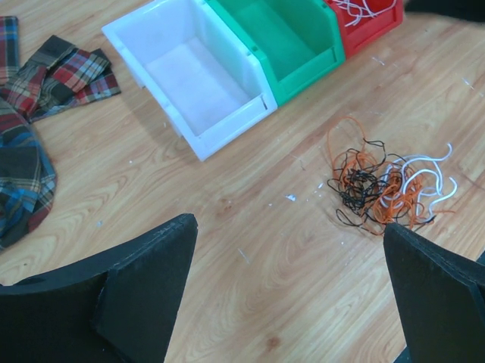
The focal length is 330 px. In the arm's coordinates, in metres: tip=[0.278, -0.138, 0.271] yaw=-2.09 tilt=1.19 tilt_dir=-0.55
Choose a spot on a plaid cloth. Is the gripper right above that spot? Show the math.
Plaid cloth: at (64, 79)
Spot straight below the gripper: (273, 266)
Gap right in the picture ≈ -0.275 m
Gap up in the picture ≈ 0.222 m
Picture right, in the arm's axes = (cos(yaw), sin(yaw)) = (cos(-2.09), sin(-2.09)) = (-0.496, -0.868)
Picture up, in the arm's axes = (-sin(yaw), cos(yaw)) = (0.868, -0.496)
Move = gap right × picture right + gap up × picture up = -0.275 × (-0.496, -0.868) + 0.222 × (0.868, -0.496) = (0.329, 0.129) m
Target = tip + move = (0.278, -0.138) + (0.329, 0.129) = (0.607, -0.009) m
Length of the move = √(0.329² + 0.129²) = 0.353 m
Lined up (within 0.02 m)? 0.353 ≥ 0.02, so no
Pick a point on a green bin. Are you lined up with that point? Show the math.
Green bin: at (288, 32)
Spot straight below the gripper: (273, 266)
Gap right in the picture ≈ 0.009 m
Gap up in the picture ≈ 0.338 m
Picture right, in the arm's axes = (cos(yaw), sin(yaw)) = (cos(-2.09), sin(-2.09)) = (-0.496, -0.868)
Picture up, in the arm's axes = (-sin(yaw), cos(yaw)) = (0.868, -0.496)
Move = gap right × picture right + gap up × picture up = 0.009 × (-0.496, -0.868) + 0.338 × (0.868, -0.496) = (0.289, -0.175) m
Target = tip + move = (0.278, -0.138) + (0.289, -0.175) = (0.567, -0.313) m
Length of the move = √(0.289² + (-0.175)²) = 0.338 m
Lined up (within 0.02 m)? 0.338 ≥ 0.02, so no
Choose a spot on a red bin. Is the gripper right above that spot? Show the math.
Red bin: at (359, 33)
Spot straight below the gripper: (273, 266)
Gap right in the picture ≈ 0.106 m
Gap up in the picture ≈ 0.313 m
Picture right, in the arm's axes = (cos(yaw), sin(yaw)) = (cos(-2.09), sin(-2.09)) = (-0.496, -0.868)
Picture up, in the arm's axes = (-sin(yaw), cos(yaw)) = (0.868, -0.496)
Move = gap right × picture right + gap up × picture up = 0.106 × (-0.496, -0.868) + 0.313 × (0.868, -0.496) = (0.219, -0.247) m
Target = tip + move = (0.278, -0.138) + (0.219, -0.247) = (0.497, -0.385) m
Length of the move = √(0.219² + (-0.247)²) = 0.330 m
Lined up (within 0.02 m)? 0.330 ≥ 0.02, so no
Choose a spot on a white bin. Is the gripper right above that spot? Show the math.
White bin: at (189, 60)
Spot straight below the gripper: (273, 266)
Gap right in the picture ≈ -0.128 m
Gap up in the picture ≈ 0.274 m
Picture right, in the arm's axes = (cos(yaw), sin(yaw)) = (cos(-2.09), sin(-2.09)) = (-0.496, -0.868)
Picture up, in the arm's axes = (-sin(yaw), cos(yaw)) = (0.868, -0.496)
Move = gap right × picture right + gap up × picture up = -0.128 × (-0.496, -0.868) + 0.274 × (0.868, -0.496) = (0.301, -0.025) m
Target = tip + move = (0.278, -0.138) + (0.301, -0.025) = (0.579, -0.163) m
Length of the move = √(0.301² + (-0.025)²) = 0.302 m
Lined up (within 0.02 m)? 0.302 ≥ 0.02, so no
